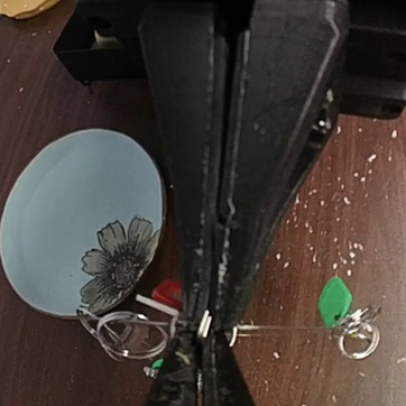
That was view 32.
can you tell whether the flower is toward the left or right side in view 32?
Left.
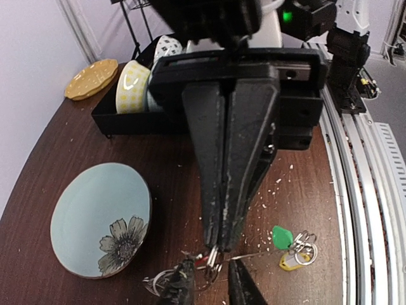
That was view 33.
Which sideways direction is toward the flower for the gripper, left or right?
Left.
